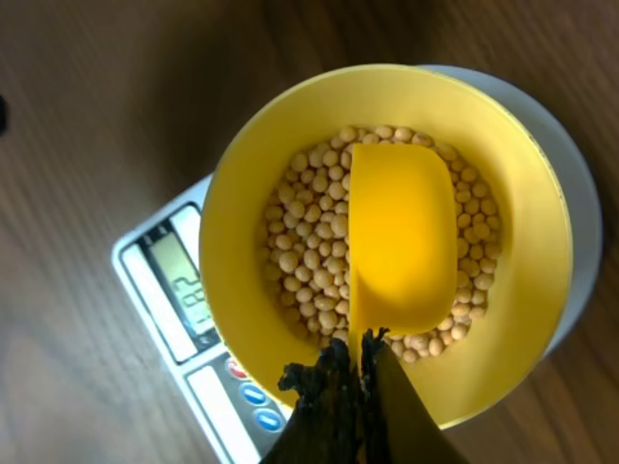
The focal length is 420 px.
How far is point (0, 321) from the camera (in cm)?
24.6
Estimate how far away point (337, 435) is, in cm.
6.3
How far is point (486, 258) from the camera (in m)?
0.157
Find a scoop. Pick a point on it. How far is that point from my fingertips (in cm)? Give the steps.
Where the fingertips would meet: pixel (343, 383), depth ≈ 9.5 cm
Scoop: pixel (401, 205), depth ≈ 12.2 cm
Ahead = object depth − fingertip depth = 12.2 − 9.5 = 2.7 cm
Right of the fingertips ≈ 1.7 cm
Down from the fingertips ≈ -4.2 cm
Total distance = √(ahead² + right² + down²) = √(2.7² + 1.7² + (-4.2)²) = 5.3 cm
